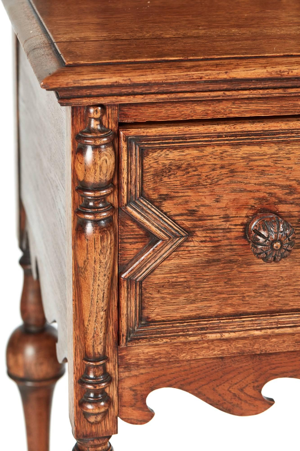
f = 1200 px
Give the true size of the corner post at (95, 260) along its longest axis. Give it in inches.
Somewhere around 9.8 inches.
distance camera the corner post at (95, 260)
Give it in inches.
Depth: 34.9 inches.
